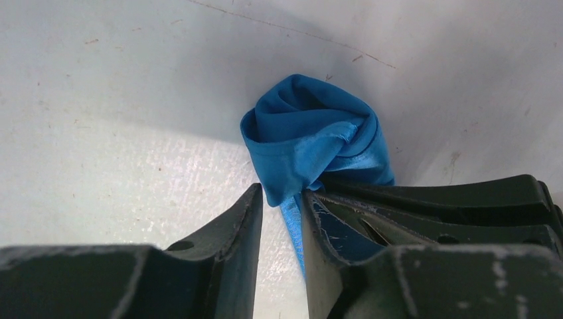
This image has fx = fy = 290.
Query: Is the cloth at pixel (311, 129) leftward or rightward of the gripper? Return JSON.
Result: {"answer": "right"}
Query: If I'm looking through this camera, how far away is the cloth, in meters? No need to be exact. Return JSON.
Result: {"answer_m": 0.15}
